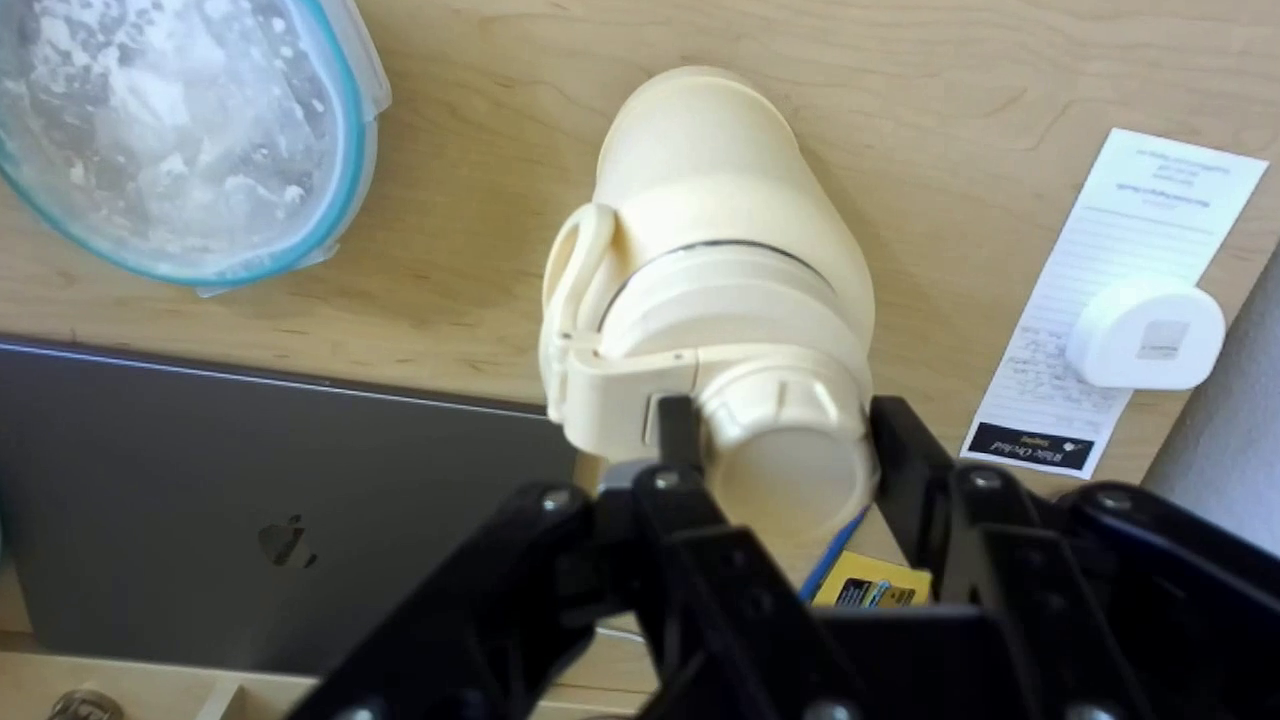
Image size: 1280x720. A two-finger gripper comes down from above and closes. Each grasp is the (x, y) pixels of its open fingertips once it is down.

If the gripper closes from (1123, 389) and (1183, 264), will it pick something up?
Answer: Yes

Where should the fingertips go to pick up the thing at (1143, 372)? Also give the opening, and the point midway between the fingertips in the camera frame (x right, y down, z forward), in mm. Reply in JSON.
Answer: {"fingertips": [[1084, 389], [1196, 270]], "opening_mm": 90, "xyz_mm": [298, -18, 444]}

